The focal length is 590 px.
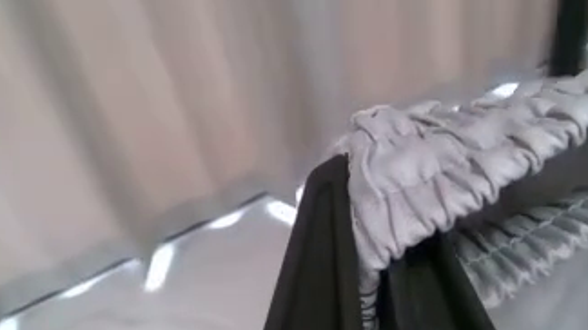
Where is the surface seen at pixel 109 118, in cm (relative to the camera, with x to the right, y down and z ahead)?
(-39.7, -10.0, 129.9)

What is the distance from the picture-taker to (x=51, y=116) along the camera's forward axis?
3.891 feet

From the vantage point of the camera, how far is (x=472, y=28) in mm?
1605

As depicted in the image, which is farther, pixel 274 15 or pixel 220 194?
pixel 220 194

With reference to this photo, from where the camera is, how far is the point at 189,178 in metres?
1.474

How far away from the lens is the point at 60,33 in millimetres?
1155

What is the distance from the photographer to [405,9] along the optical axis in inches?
58.85

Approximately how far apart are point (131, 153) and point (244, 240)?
365 mm

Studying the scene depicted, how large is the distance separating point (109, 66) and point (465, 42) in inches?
36.69

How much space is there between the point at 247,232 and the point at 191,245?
150 millimetres

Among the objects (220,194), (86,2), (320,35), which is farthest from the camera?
(220,194)

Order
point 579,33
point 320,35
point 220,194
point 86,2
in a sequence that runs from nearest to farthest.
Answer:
1. point 579,33
2. point 86,2
3. point 320,35
4. point 220,194

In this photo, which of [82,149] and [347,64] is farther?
[347,64]

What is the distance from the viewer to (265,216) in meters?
1.583

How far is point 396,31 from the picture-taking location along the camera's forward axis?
1515 mm

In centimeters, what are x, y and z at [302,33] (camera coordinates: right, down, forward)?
(2.1, -29.3, 133.7)

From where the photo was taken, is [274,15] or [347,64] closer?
[274,15]

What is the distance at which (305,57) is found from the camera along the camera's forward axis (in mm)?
1375

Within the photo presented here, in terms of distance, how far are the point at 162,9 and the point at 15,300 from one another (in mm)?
793

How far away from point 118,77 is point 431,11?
805 millimetres

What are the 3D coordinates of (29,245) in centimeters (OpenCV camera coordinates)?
(-60.9, 18.8, 137.3)

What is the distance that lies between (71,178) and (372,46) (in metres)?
0.789

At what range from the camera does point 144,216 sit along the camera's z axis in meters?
1.437
